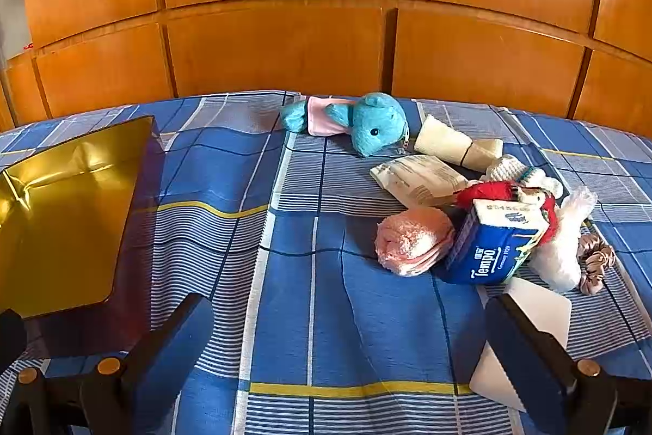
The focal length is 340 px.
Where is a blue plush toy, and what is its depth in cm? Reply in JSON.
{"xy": [374, 119], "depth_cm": 35.6}
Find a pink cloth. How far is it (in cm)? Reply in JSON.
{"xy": [413, 239], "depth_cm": 23.0}
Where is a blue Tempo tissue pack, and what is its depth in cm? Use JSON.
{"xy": [498, 234], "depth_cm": 20.0}
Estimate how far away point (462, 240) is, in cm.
22.4
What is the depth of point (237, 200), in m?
0.311
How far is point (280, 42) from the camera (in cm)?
49.7
